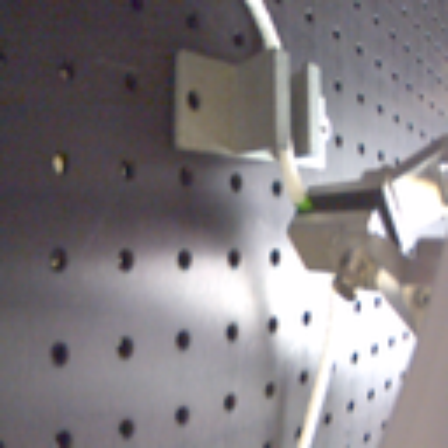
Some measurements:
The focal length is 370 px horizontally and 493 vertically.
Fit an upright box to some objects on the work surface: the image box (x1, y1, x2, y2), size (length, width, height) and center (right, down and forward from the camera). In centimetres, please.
gray bracket: [175, 49, 290, 158], [3.4, 3.0, 2.9], [0.2, -3.6, 13.8] cm

